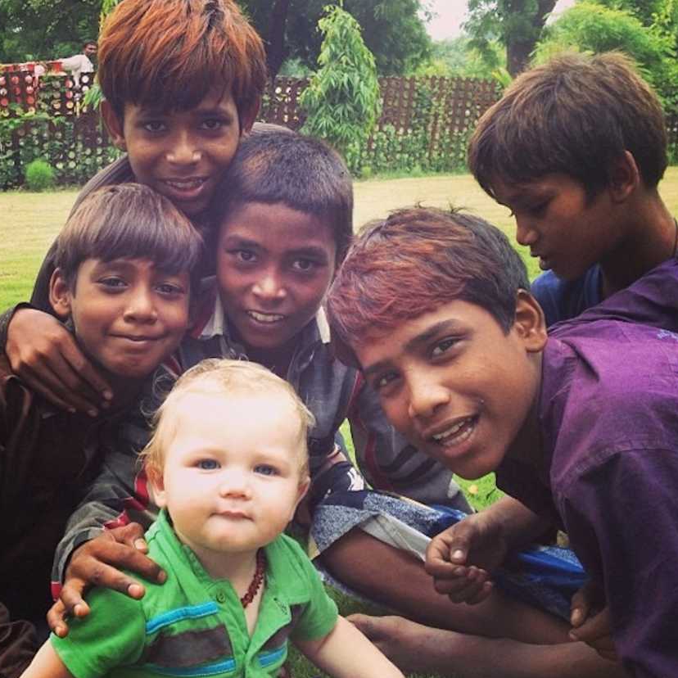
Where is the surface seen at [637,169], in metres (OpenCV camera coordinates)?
(0.57, -0.32, 2.00)

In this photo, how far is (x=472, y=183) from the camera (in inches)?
117

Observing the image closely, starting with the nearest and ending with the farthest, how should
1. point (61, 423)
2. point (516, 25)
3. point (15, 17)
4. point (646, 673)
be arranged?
point (646, 673) → point (61, 423) → point (15, 17) → point (516, 25)

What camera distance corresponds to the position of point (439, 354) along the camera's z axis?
4.52ft

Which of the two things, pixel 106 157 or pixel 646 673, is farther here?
pixel 106 157

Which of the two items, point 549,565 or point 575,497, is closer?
point 575,497

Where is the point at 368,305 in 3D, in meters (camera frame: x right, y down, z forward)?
(0.04, -0.04, 1.41)

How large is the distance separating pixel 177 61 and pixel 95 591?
97cm

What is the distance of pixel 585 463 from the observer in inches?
44.2

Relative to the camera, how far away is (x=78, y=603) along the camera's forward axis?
124cm

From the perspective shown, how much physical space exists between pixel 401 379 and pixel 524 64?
1.94 meters

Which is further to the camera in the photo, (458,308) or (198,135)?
(198,135)

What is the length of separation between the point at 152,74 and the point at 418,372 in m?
0.81

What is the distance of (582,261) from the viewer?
1.97 metres

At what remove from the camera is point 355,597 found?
1863 millimetres

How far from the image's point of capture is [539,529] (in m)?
1.73

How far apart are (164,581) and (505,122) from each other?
1.14m

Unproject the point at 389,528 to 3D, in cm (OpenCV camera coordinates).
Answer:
(8, 32, 175)

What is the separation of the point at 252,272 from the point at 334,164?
0.30 meters

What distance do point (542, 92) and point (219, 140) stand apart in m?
0.64

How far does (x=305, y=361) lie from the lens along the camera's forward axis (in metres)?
1.86

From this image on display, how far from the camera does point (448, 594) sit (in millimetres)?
1705

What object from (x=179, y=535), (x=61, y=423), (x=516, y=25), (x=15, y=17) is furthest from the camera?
(x=516, y=25)
